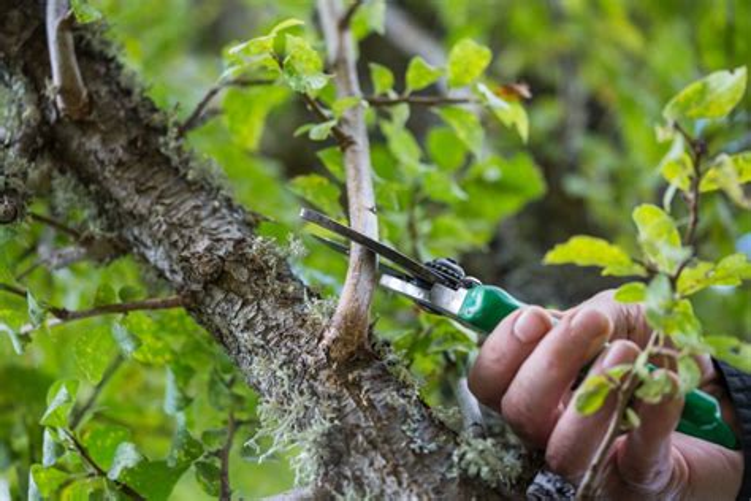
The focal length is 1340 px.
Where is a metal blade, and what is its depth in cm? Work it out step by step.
Pixel: (373, 246)
Endpoints: (301, 210), (442, 281)
Apparent size = √((442 − 301)² + (281 − 210)²) = 158 px
Real size ≈ 6.0 cm
Distance from the camera = focal length × real size / apparent size = 1340 × 6.0 / 158 = 50.9 cm
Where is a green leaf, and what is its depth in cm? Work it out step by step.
Pixel: (593, 256)
Endpoints: (548, 251), (644, 270)
Apparent size = √((644 − 548)² + (270 − 251)²) = 98 px
Real size ≈ 3.4 cm
Distance from the camera = focal length × real size / apparent size = 1340 × 3.4 / 98 = 46.5 cm
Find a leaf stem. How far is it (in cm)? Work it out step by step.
Pixel: (419, 100)
Endpoints: (365, 99), (476, 100)
Apparent size = √((476 − 365)² + (100 − 99)²) = 111 px
Real size ≈ 5.0 cm
Distance from the camera = focal length × real size / apparent size = 1340 × 5.0 / 111 = 60.4 cm
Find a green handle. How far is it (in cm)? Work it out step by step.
Pixel: (693, 409)
Endpoints: (465, 298), (737, 441)
Apparent size = √((737 − 465)² + (441 − 298)²) = 307 px
Real size ≈ 11.4 cm
Distance from the camera = focal length × real size / apparent size = 1340 × 11.4 / 307 = 49.8 cm
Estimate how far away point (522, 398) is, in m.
0.477
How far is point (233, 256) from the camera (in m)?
0.526
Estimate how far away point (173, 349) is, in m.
0.584
